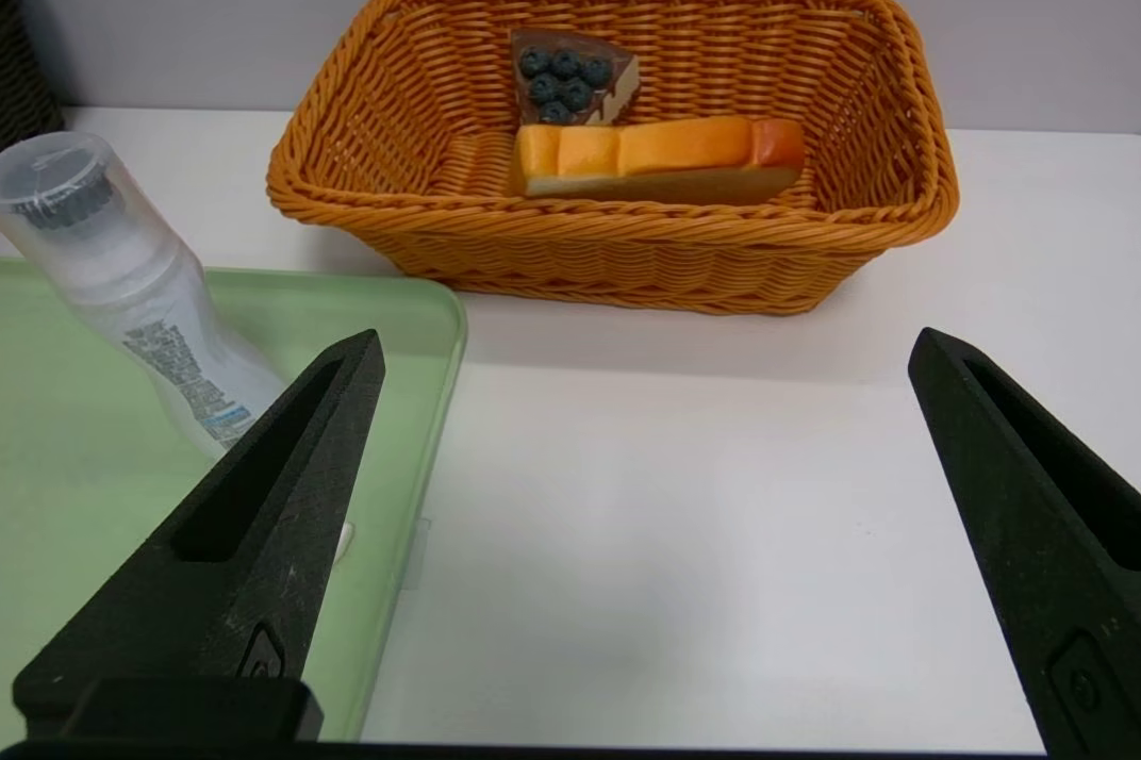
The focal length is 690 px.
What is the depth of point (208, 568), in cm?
7.0
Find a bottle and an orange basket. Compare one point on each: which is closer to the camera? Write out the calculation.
Bottle: pixel (61, 199), depth: about 19.7 cm
Orange basket: pixel (392, 154), depth: about 38.7 cm
Depths: 19.7 < 38.7
Answer: bottle
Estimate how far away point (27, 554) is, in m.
0.296
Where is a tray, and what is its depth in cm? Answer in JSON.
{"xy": [47, 460], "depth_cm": 32.4}
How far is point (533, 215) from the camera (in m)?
0.278
